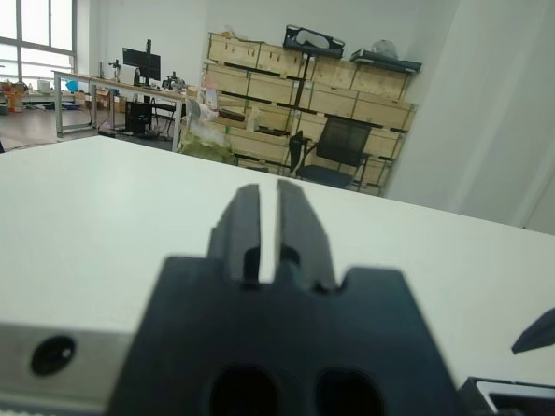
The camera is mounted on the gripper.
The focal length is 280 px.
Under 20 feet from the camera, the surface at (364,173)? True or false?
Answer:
true
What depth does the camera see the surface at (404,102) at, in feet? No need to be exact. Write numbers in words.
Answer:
nine feet
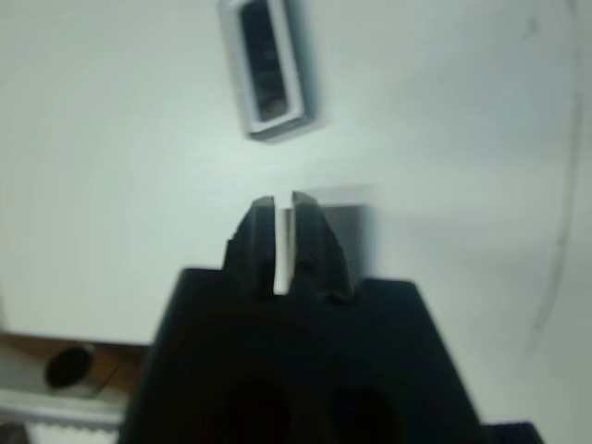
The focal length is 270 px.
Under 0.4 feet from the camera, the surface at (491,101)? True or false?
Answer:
false
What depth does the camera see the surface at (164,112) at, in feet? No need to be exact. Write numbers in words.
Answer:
one foot
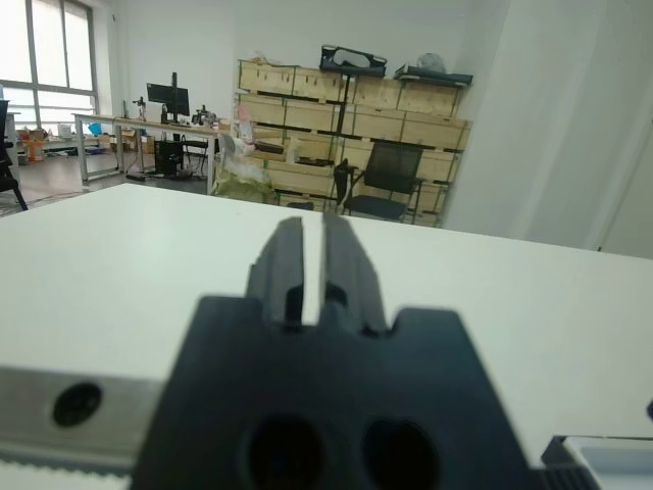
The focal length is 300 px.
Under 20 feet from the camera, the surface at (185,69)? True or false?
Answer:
true
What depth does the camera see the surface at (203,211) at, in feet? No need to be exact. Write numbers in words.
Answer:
two feet
